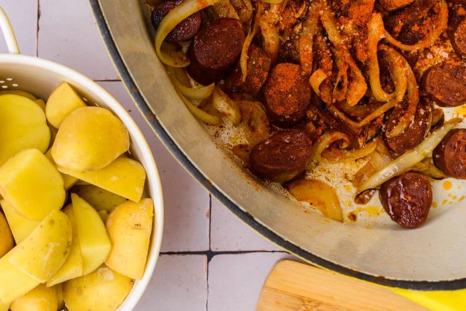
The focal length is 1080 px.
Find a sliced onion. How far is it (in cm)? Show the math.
Pixel: (408, 158)
Edges: (359, 191), (459, 121)
Size in pixels = √((459 - 359)² + (191 - 121)²) = 122 px
Real size ≈ 6.9 cm
Distance = focal length · real size / size in pixels = 1080 · 6.9 / 122 = 61.1 cm
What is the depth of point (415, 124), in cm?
60.9
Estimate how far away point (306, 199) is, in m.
0.609
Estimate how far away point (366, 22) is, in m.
0.607
